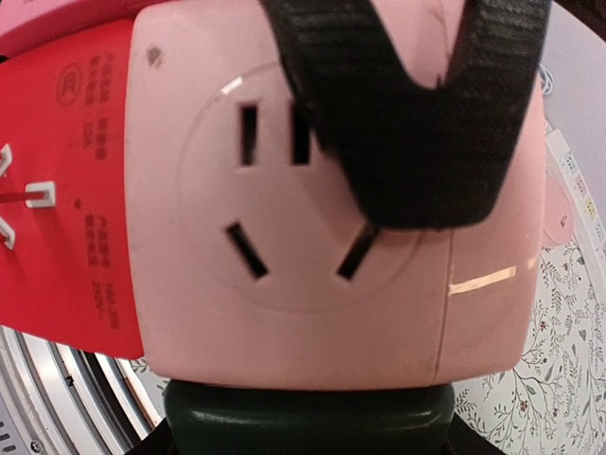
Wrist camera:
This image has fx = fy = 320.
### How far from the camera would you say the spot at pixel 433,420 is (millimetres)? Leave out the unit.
49

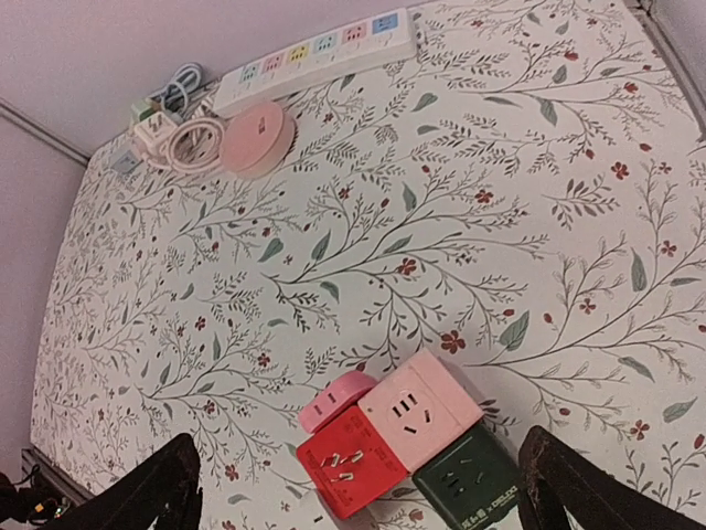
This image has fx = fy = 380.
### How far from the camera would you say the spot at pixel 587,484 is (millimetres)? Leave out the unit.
59

